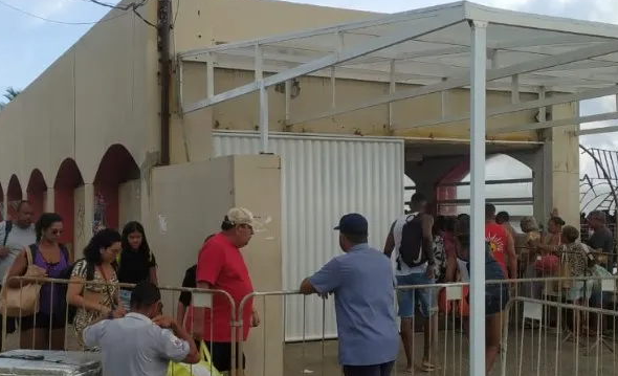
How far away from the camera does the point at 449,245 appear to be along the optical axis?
8.95 meters

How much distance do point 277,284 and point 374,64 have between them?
373 cm

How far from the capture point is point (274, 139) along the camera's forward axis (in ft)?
31.3

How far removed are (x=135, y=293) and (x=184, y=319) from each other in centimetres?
154

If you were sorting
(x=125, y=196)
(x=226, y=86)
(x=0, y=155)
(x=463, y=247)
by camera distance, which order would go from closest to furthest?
(x=463, y=247) < (x=226, y=86) < (x=125, y=196) < (x=0, y=155)

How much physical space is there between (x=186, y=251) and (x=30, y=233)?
5.21 ft

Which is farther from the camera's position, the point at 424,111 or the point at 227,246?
the point at 424,111

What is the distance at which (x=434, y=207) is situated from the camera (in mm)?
15375

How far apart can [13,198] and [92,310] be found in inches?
576

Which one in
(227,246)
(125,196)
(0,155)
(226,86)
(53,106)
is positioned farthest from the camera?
(0,155)

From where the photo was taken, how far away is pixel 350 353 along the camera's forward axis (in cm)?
477

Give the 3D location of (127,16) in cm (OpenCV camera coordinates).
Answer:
(-230, -217, 970)

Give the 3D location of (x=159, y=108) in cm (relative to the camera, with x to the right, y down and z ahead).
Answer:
(-174, -93, 888)

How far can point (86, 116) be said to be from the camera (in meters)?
11.7

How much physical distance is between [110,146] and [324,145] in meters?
2.96

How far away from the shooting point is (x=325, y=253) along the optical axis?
9.71 m

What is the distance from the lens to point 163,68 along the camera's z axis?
29.2 feet

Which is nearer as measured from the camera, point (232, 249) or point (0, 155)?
point (232, 249)

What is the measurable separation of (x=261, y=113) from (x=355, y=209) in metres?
2.88

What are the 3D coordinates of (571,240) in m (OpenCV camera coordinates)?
(3.45, 0.69, 10.12)

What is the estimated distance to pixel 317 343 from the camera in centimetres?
956

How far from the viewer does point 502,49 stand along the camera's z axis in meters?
6.93

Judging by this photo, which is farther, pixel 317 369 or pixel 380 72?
pixel 380 72
